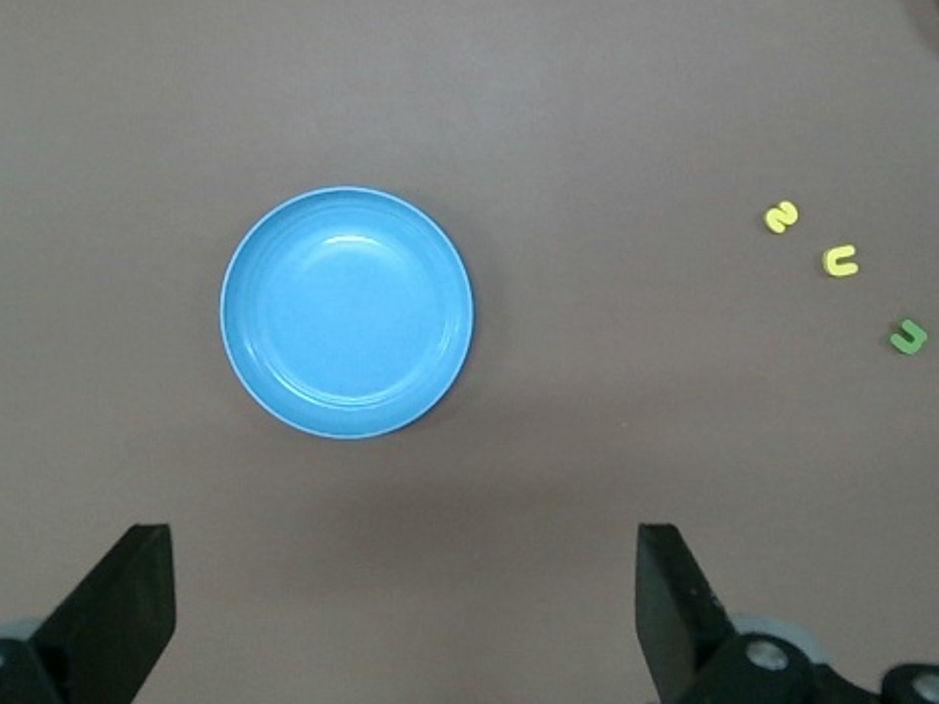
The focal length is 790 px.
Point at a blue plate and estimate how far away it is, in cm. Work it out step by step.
Pixel: (345, 312)
Opposite edges: (219, 312), (474, 312)
Size in pixels = 474 - 219 = 255 px
Real size ~ 20.0 cm
Distance from the camera = focal length * real size / size in pixels = 790 * 20.0 / 255 = 62.0 cm
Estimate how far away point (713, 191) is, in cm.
62.9
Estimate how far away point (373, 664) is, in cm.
64.9
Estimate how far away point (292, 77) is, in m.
0.629
